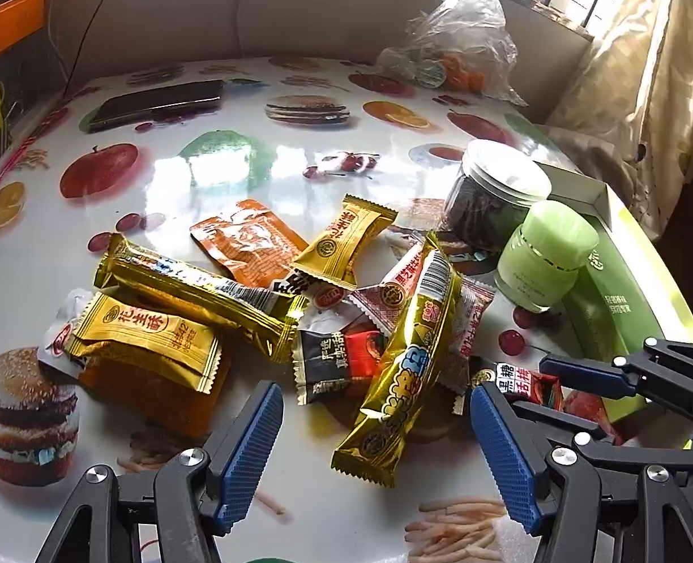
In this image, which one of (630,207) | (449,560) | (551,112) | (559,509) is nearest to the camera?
(559,509)

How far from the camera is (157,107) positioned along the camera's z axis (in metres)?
0.31

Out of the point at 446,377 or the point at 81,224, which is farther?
the point at 81,224

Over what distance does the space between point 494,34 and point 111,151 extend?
514 mm

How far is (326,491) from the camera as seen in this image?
0.444 feet

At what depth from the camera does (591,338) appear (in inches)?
7.75

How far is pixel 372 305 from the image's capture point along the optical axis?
0.612 ft

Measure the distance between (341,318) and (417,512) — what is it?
10.9 centimetres

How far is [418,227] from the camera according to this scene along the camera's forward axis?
0.822ft

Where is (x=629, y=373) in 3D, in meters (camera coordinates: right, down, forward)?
(0.148, 0.047, 0.134)

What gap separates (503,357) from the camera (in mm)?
192

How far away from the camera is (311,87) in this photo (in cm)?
39.3

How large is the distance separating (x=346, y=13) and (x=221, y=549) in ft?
2.21

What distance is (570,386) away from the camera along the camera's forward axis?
0.16 metres

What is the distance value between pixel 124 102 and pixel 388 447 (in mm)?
446

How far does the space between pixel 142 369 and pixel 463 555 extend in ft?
0.58

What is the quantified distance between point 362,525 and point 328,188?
225 mm

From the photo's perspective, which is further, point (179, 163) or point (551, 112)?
point (551, 112)

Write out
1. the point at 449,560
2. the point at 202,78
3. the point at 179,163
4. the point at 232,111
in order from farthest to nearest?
the point at 202,78
the point at 232,111
the point at 179,163
the point at 449,560

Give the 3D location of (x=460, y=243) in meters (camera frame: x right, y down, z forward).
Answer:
(0.084, -0.029, 0.248)

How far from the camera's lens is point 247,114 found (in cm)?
32.5

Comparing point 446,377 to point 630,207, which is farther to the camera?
point 630,207

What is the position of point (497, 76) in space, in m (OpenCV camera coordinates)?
(0.221, -0.315, 0.424)
